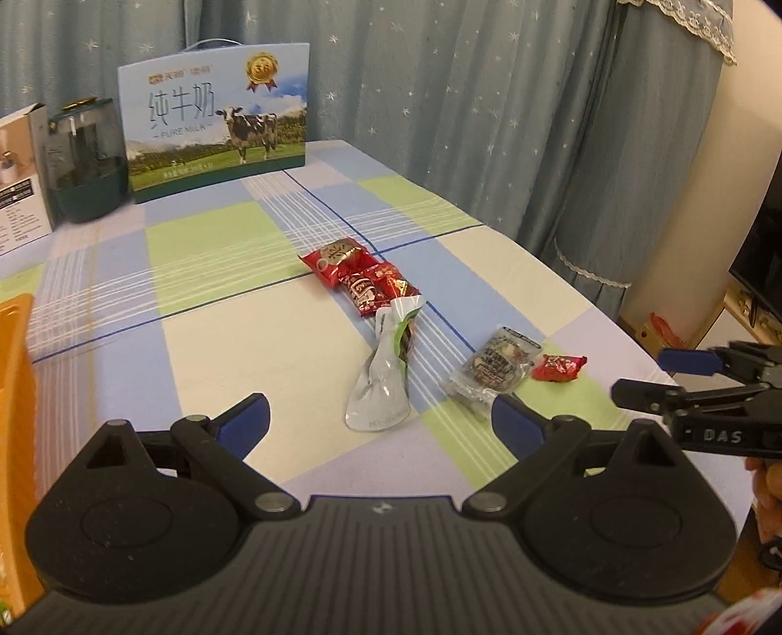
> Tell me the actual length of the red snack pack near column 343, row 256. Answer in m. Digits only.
0.049
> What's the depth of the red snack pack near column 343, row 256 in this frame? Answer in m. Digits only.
0.318
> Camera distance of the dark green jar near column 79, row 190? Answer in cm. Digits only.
34.1
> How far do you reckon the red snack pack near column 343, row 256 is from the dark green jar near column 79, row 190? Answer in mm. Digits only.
385
